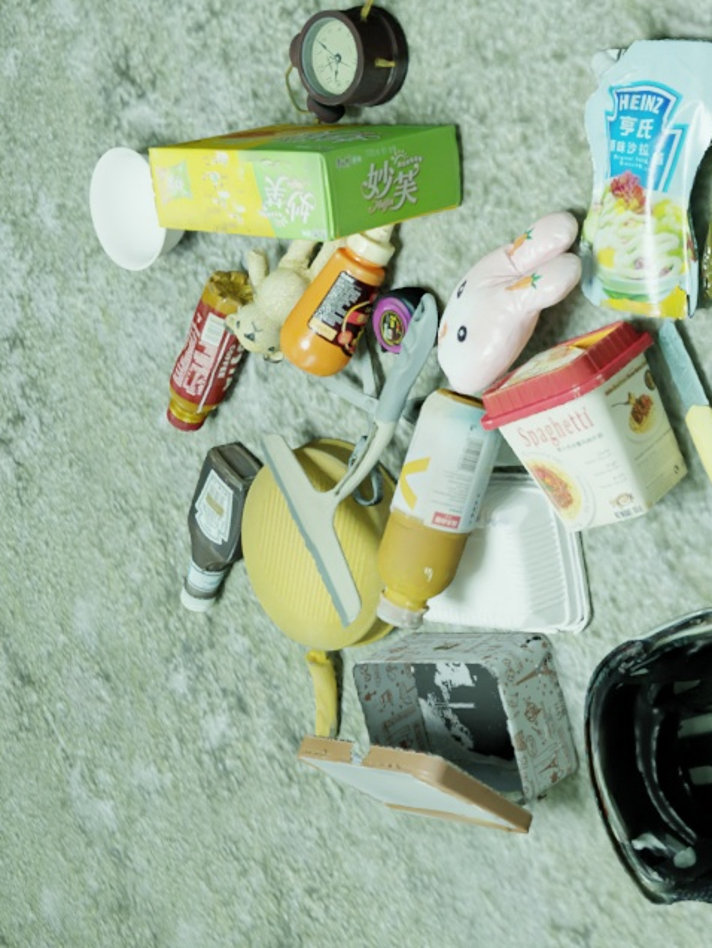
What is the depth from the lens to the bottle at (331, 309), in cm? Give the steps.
Edges: (388, 225), (312, 375)
Real size across the line of sight ≈ 14.5 cm
Apparent size = √((388 − 312)² + (375 − 225)²) = 168 px
Focal length ≈ 1370 px
Depth = focal length × real size / apparent size = 1370 × 14.5 / 168 = 118.2 cm
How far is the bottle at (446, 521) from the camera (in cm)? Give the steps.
Edges: (470, 397), (399, 627)
Real size across the line of sight ≈ 19.1 cm
Apparent size = √((470 − 399)² + (627 − 397)²) = 241 px
Depth = focal length × real size / apparent size = 1370 × 19.1 / 241 = 108.6 cm
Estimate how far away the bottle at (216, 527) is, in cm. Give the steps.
Edges: (236, 442), (196, 611)
Real size across the line of sight ≈ 17.7 cm
Apparent size = √((236 − 196)² + (611 − 442)²) = 174 px
Depth = focal length × real size / apparent size = 1370 × 17.7 / 174 = 139.4 cm
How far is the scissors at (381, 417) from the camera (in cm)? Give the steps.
Edges: (429, 318), (343, 499)
Real size across the line of sight ≈ 17.5 cm
Apparent size = √((429 − 343)² + (499 − 318)²) = 200 px
Depth = focal length × real size / apparent size = 1370 × 17.5 / 200 = 119.9 cm
